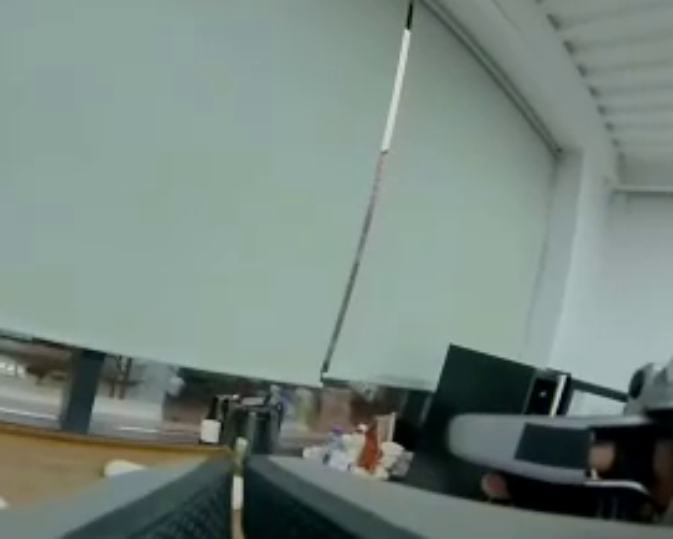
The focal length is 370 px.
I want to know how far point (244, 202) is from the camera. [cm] 117.9
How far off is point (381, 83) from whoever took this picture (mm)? 1560
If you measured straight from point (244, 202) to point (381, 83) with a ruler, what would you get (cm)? 85.5
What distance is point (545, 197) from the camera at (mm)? 2860
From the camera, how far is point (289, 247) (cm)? 131.1
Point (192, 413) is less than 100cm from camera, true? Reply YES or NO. NO
